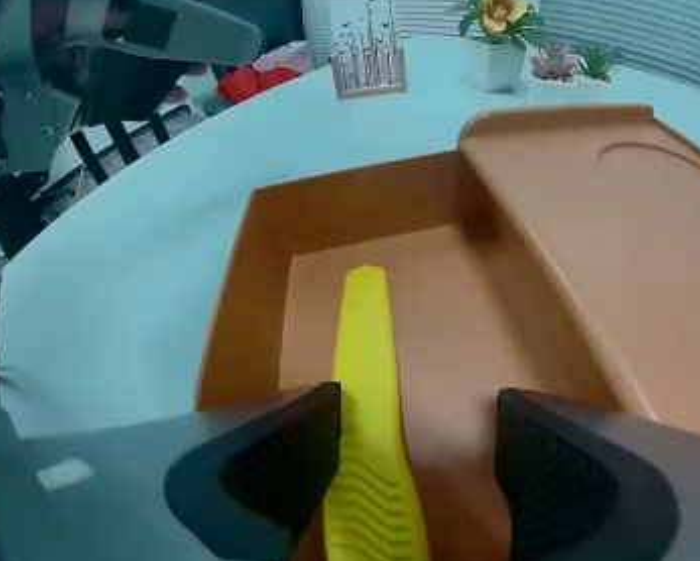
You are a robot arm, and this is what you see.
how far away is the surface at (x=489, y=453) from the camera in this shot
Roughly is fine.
4 inches
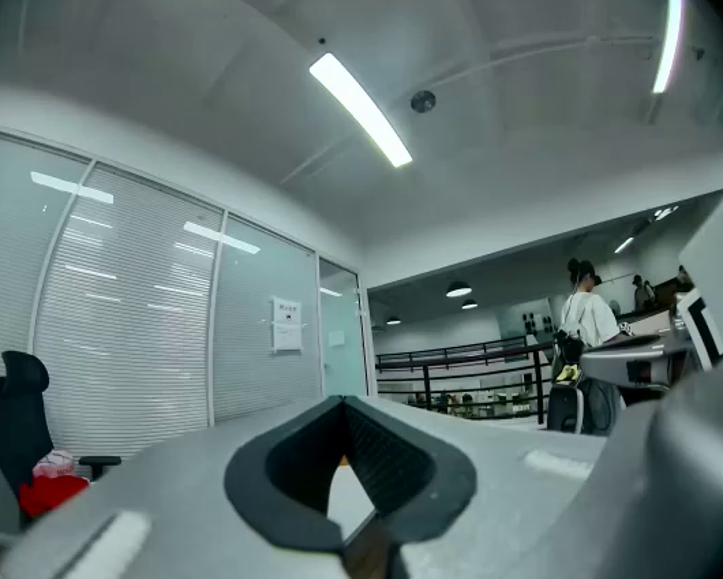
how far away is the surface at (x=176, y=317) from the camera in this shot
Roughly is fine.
38 inches
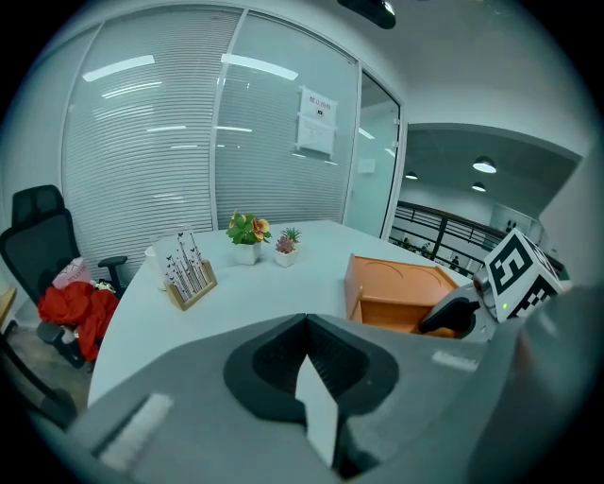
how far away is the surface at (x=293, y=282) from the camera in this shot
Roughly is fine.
13 inches
